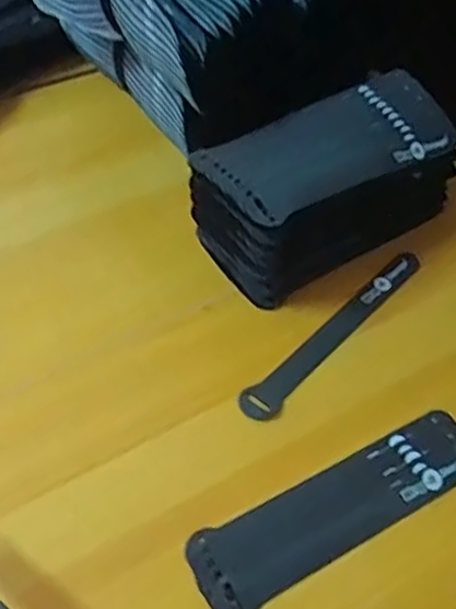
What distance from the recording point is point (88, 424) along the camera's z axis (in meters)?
0.45

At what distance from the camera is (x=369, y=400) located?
785 millimetres

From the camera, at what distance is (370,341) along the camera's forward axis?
0.76m

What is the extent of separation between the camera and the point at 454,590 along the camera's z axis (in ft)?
1.34

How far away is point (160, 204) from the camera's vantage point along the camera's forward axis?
1.824ft

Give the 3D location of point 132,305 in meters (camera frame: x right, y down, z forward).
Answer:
(-0.072, 0.001, 0.512)

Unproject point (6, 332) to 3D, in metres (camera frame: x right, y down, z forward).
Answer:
(-0.159, 0.020, 0.486)

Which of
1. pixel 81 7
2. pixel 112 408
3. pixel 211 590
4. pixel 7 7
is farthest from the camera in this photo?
pixel 7 7

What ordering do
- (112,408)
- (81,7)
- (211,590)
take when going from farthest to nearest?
(81,7) → (112,408) → (211,590)

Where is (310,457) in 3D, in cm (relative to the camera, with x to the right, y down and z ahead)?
(5.9, 11.0, 48.7)

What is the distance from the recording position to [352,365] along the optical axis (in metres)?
0.77

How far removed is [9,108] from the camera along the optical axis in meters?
0.63

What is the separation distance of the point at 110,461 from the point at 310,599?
150 mm

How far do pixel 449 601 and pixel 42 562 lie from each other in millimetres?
244

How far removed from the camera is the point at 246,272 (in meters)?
0.50

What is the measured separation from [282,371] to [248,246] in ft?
0.30

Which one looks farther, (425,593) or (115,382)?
(115,382)

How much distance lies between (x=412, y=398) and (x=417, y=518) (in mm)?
363

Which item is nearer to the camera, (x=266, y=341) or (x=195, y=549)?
(x=195, y=549)

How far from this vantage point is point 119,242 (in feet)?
1.77

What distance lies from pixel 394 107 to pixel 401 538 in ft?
1.02

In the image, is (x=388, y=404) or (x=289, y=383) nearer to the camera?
(x=289, y=383)

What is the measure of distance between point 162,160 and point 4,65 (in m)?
0.29
